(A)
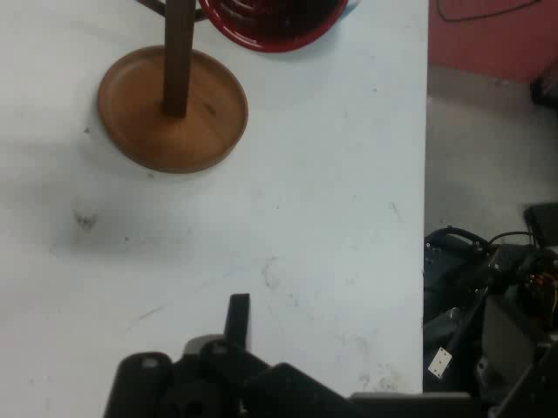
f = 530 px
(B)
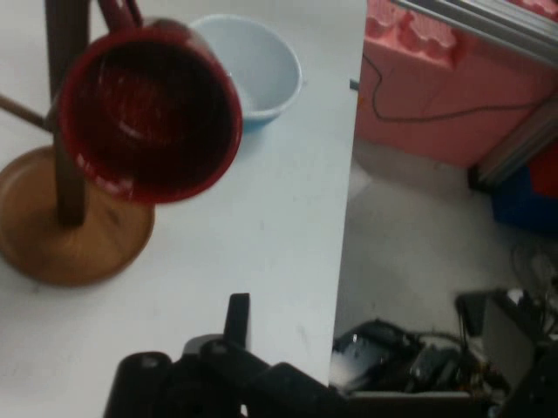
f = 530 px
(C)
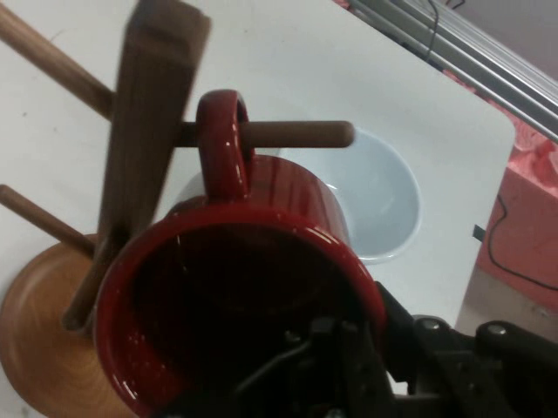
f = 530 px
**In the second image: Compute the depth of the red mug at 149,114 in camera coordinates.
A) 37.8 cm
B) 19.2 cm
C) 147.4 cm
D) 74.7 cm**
A

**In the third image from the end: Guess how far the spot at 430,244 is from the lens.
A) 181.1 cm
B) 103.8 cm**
B

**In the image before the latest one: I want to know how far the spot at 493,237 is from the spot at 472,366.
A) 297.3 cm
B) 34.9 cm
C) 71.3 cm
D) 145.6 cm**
C

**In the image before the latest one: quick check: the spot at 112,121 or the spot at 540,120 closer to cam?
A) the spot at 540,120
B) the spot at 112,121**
B

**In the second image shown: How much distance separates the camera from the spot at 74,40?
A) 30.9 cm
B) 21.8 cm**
A

